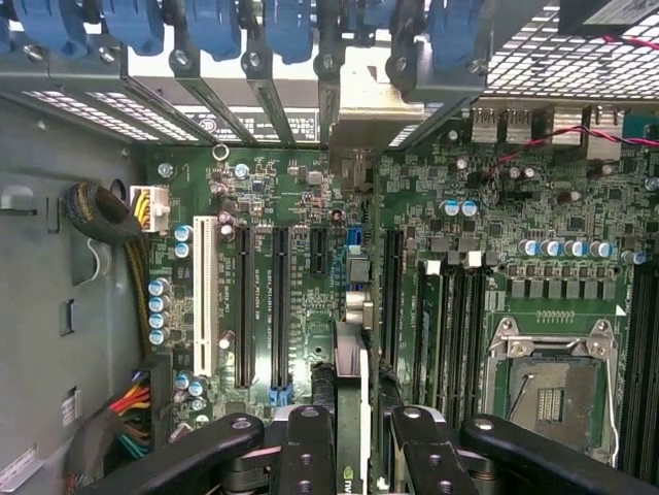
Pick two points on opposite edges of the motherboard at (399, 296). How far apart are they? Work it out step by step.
Real size ≈ 27.1 cm
Edges: (150, 287), (631, 305)
Apparent size = √((631 − 150)² + (305 − 287)²) = 481 px
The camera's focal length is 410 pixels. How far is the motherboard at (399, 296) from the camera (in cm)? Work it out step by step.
Distance from the camera = focal length × real size ÷ apparent size = 410 × 27.1 ÷ 481 = 23.1 cm
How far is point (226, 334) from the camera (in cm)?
22.5
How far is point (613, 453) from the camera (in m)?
0.234
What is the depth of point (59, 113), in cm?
14.7
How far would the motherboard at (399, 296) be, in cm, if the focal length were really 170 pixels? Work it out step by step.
Distance from the camera = focal length × real size ÷ apparent size = 170 × 27.1 ÷ 481 = 9.6 cm
